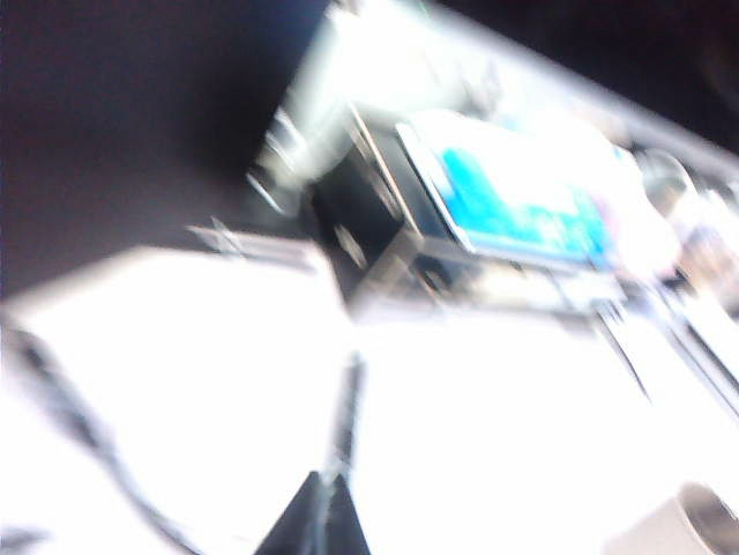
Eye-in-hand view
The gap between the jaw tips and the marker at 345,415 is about 12.7 inches.
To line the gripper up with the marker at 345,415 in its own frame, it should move 0.8 inches left and 8.4 inches down.
